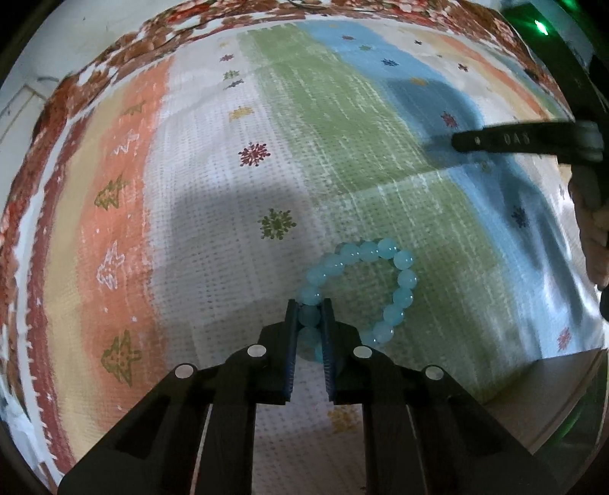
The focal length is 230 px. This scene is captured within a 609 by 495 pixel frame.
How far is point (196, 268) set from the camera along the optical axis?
0.418 feet

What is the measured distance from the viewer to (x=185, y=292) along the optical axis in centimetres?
12.2

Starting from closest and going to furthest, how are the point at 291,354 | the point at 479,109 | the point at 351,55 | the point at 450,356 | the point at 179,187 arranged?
the point at 291,354 < the point at 450,356 < the point at 179,187 < the point at 479,109 < the point at 351,55

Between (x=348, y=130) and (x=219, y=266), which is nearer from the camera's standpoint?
(x=219, y=266)

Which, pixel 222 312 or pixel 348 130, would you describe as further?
pixel 348 130

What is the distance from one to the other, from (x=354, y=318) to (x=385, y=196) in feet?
0.258

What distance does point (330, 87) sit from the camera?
18.6 centimetres

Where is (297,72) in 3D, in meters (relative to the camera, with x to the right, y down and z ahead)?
(-0.012, -0.192, 0.198)

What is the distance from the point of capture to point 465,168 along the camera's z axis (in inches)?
6.01

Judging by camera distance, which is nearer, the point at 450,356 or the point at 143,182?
the point at 450,356

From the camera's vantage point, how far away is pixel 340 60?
21.0 cm

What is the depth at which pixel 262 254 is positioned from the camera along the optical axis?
0.428ft

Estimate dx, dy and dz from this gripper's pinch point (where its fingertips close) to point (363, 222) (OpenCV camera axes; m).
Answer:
(0.033, -0.052, 0.006)

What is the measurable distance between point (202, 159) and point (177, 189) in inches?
1.20

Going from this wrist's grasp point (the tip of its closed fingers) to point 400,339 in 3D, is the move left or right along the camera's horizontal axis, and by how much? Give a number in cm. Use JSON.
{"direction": "right", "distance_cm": 5.0}

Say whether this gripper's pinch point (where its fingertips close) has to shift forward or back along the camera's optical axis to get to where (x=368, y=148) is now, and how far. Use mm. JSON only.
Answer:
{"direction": "forward", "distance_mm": 27}

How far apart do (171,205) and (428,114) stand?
233mm

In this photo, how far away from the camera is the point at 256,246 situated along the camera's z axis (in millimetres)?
132

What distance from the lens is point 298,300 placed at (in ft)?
0.399

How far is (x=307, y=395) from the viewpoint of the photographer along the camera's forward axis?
0.339ft

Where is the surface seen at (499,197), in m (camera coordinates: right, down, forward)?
(0.159, -0.045, 0.143)

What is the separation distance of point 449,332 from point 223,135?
0.701ft

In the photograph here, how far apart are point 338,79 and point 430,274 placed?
0.676 ft

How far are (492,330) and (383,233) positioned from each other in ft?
0.331

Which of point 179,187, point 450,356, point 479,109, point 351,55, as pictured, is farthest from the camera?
point 351,55

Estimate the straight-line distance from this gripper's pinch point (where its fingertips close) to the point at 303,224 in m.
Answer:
0.051

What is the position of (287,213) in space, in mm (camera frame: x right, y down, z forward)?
(-13, -23, 139)
